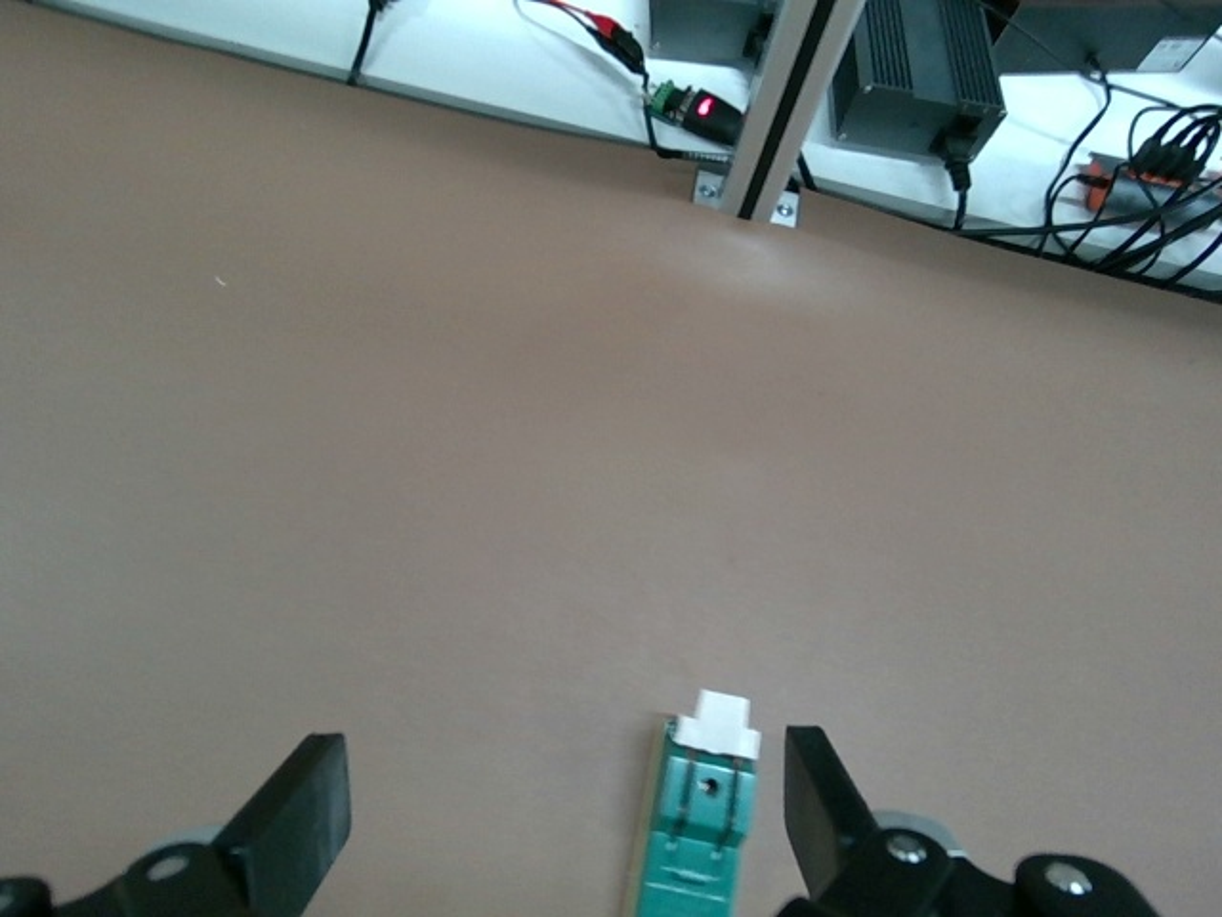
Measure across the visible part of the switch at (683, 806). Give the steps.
Actual size ≈ 4.8 cm
Edge pixels: (647, 799), (750, 821)
Apparent size = √((750 − 647)² + (821 − 799)²) = 105 px
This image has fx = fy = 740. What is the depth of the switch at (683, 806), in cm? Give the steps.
Distance from the camera = focal length × actual size ÷ apparent size = 740 × 4.8 ÷ 105 = 33.8 cm
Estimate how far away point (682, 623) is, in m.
0.410
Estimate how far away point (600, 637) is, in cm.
40.2
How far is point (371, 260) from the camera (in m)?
0.483
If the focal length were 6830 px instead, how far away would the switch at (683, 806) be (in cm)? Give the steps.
Distance from the camera = focal length × actual size ÷ apparent size = 6830 × 4.8 ÷ 105 = 312.2 cm
